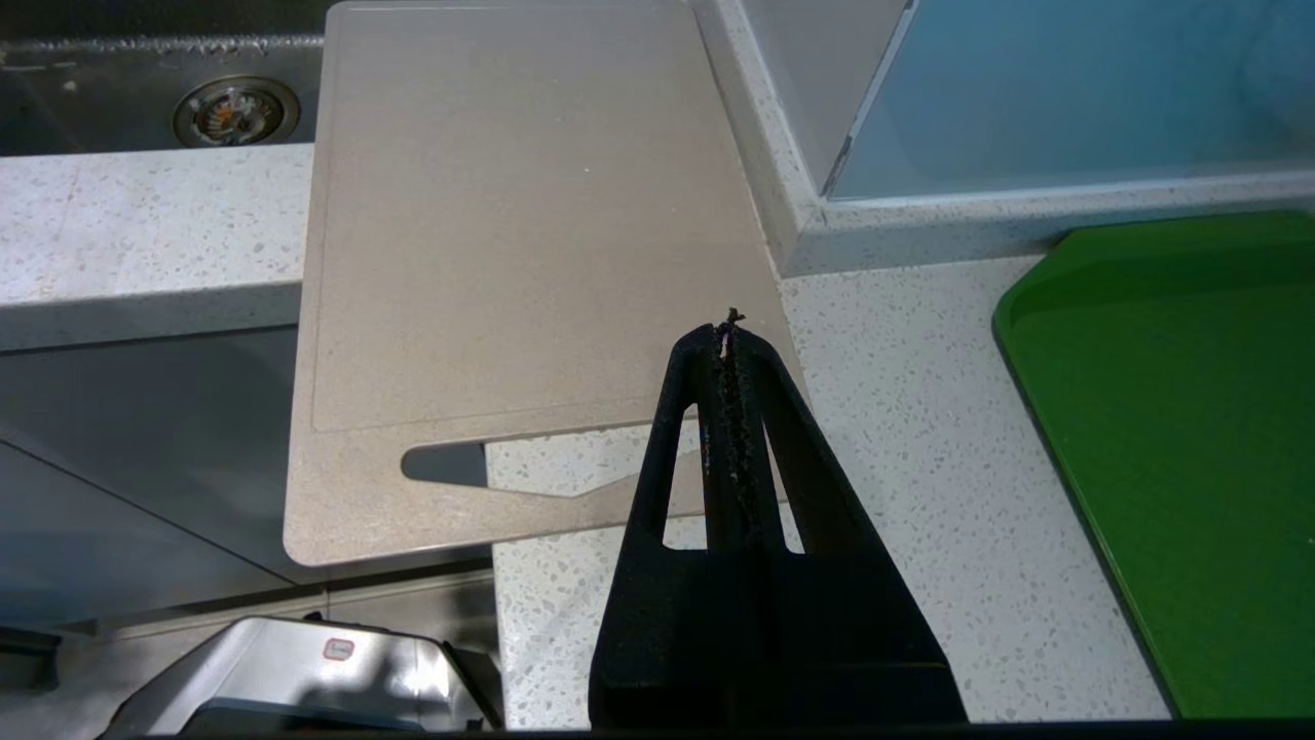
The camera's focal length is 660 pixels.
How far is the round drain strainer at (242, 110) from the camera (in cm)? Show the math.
Physical size ≈ 11.4 cm
Edges: (174, 113), (298, 109)
Size in the image = √((298 - 174)² + (113 - 109)²) = 124 px
Depth = focal length × physical size / size in the image = 660 × 11.4 / 124 = 60.7 cm
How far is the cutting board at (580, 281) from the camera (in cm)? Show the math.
Physical size ≈ 24.5 cm
Edges: (304, 283), (773, 281)
Size in the image = √((773 - 304)² + (283 - 281)²) = 469 px
Depth = focal length × physical size / size in the image = 660 × 24.5 / 469 = 34.5 cm
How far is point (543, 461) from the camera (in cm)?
30.7
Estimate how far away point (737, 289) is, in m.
0.363
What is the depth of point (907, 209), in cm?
35.6
